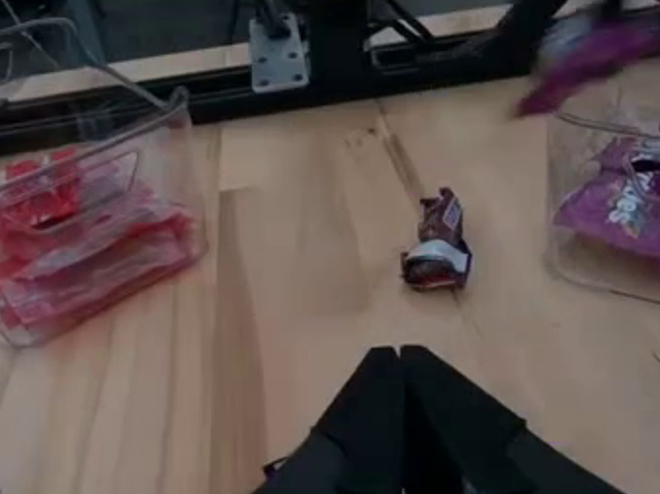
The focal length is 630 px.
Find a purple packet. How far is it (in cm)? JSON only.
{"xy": [645, 225], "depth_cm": 33.9}
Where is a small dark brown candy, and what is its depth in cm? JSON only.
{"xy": [436, 264], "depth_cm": 36.1}
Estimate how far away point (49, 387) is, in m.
0.34
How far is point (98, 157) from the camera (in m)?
0.35
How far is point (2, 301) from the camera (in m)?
0.35
